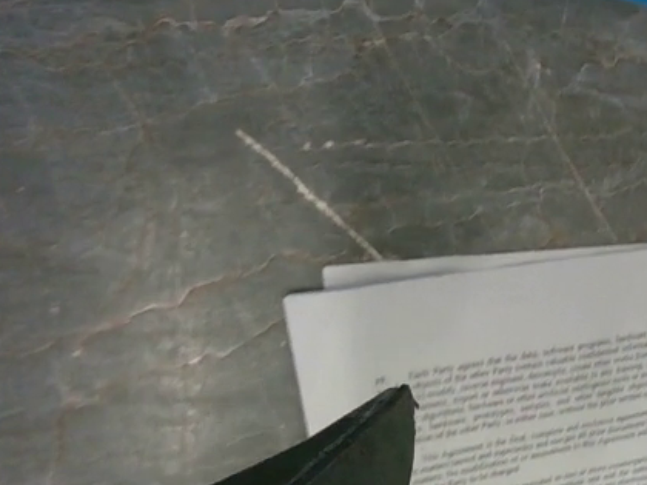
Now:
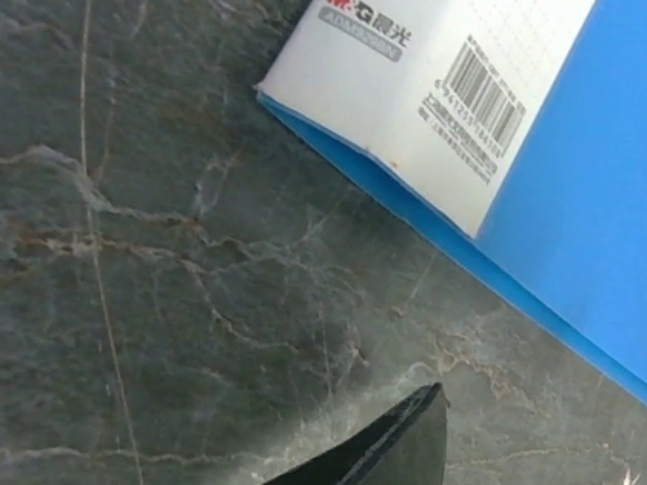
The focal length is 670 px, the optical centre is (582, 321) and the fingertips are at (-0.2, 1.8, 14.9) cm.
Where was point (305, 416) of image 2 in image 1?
[522, 111]
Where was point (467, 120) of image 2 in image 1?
out of view
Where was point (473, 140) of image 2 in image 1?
out of view
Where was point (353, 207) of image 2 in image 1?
out of view
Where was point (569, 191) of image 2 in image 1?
out of view
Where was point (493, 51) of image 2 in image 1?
out of view
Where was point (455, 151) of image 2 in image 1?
out of view
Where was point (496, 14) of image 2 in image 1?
out of view
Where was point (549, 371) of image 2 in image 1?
out of view
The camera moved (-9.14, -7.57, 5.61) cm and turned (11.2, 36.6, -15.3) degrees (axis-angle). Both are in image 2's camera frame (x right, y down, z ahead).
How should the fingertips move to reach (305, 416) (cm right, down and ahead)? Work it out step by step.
Match in image 1: (522, 111)
Lens distortion: small
Without the rotation = (522, 111) rotated by (-11.2, -36.6, 15.3) degrees = (73, 135)
Shift in y = 135 - 416 = -281 px
Pixels from centre = 135 - 321 = -186 px
Depth = (focal length × move down - pixels from centre × move ahead) / shift = (670 × (-7.57) - (-186) × 5.61) / (-281) = (-5071.9 - (-1043.46)) / (-281) = -4028.44 / (-281) = 14.3 cm
Right of the camera = (x - centre x) × depth / focal length = (305 - 582) × 14.3 / 670 = -5.9 cm
Down from the camera = (y - centre y) × depth / focal length = (416 - 321) × 14.3 / 670 = 2.0 cm
From the fingertips = (right, down, depth) - fingertips = (-5.9, 2.0, 14.3) - (-0.2, 1.8, 14.9) = (-5.7, 0.2, -0.6) cm
Would closing now pinch that exact spot? no
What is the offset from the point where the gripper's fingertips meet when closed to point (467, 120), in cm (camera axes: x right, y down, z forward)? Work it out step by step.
Match in image 1: out of view, so can't triangulate
Estimated depth ≈ 13.4 cm
Right of the camera = (x - centre x) × depth / focal length = (467 - 582) × 13.4 / 670 = -2.3 cm
Down from the camera = (y - centre y) × depth / focal length = (120 - 321) × 13.4 / 670 = -4.0 cm
From the fingertips = (right, down, depth) - fingertips = (-2.3, -4.0, 13.4) - (-0.2, 1.8, 14.9) = (-2.1, -5.8, -1.5) cm
Would closing now pinch that exact spot? no
